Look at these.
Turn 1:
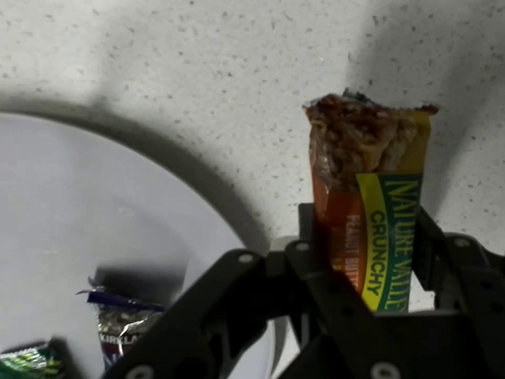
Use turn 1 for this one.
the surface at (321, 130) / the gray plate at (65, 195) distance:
0.149 m.
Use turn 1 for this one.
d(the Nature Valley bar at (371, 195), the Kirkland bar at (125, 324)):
0.163 m.
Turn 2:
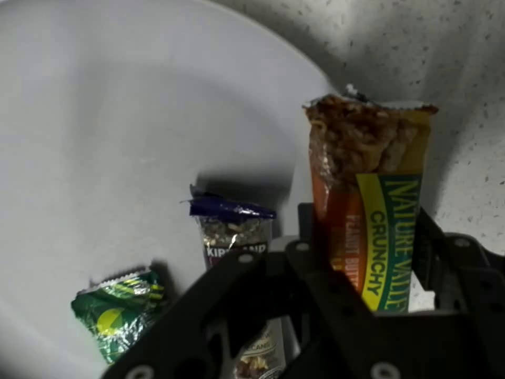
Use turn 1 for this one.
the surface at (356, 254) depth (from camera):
0.139 m.
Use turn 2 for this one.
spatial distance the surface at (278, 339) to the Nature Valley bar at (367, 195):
0.123 m.
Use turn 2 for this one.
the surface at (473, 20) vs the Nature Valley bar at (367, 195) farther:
The surface at (473, 20).
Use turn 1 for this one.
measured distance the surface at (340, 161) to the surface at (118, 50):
0.123 m.
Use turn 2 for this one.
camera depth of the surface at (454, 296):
0.099 m.
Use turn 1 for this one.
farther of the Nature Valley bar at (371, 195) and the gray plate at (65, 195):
The gray plate.
